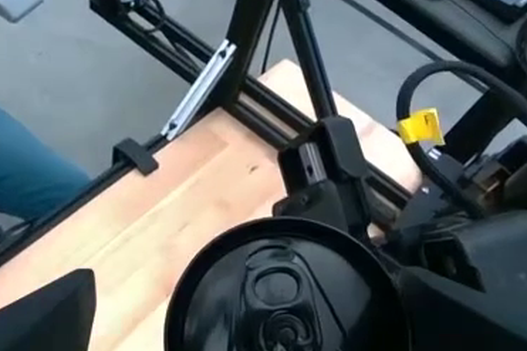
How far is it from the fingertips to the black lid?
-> 15 mm.
